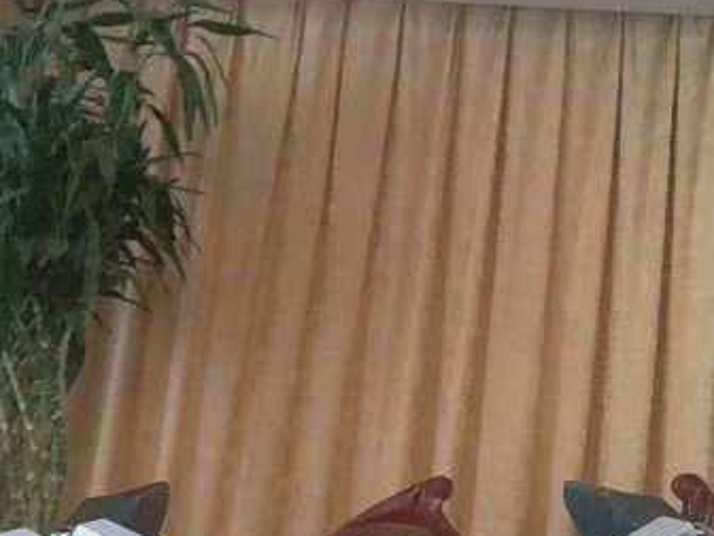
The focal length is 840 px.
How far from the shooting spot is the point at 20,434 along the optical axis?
1.898 metres

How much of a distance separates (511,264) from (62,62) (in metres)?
1.382

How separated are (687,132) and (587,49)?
0.400 m

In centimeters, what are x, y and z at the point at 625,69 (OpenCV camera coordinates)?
(82.2, -60.8, 262.2)

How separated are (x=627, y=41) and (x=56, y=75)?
1696 mm

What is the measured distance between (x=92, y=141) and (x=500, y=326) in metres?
1.274

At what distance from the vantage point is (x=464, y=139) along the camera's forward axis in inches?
103.68

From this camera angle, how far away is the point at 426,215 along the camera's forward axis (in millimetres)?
2595

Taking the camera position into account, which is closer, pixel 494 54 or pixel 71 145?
pixel 71 145

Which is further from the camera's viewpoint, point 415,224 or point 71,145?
point 415,224

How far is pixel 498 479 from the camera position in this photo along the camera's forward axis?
2.412 m

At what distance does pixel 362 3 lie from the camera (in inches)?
108.92

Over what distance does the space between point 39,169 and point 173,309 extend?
0.825 meters

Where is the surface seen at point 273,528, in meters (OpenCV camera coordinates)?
(-0.255, 0.789, 2.493)

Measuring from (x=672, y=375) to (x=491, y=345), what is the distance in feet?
1.679

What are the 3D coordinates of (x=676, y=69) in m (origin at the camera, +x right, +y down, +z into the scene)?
(0.968, -0.601, 2.598)

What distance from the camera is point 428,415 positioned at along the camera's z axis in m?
2.481

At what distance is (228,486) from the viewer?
8.309 feet

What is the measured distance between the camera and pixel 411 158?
2.644 m

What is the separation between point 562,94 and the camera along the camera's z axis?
2629mm
